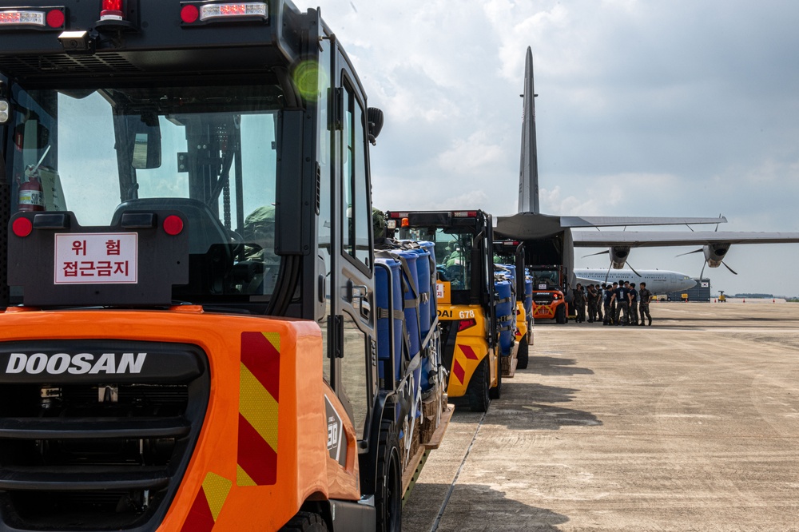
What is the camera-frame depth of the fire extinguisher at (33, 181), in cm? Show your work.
Edge pixels: (48, 144), (41, 210)
Real size across the view ≈ 24.7 cm
Size in the image = sqrt((48 - 41)^2 + (210 - 144)^2) = 66 px
Focal length ≈ 870 px
Distance from the camera = focal length * real size / size in the image = 870 * 24.7 / 66 = 325.6 cm
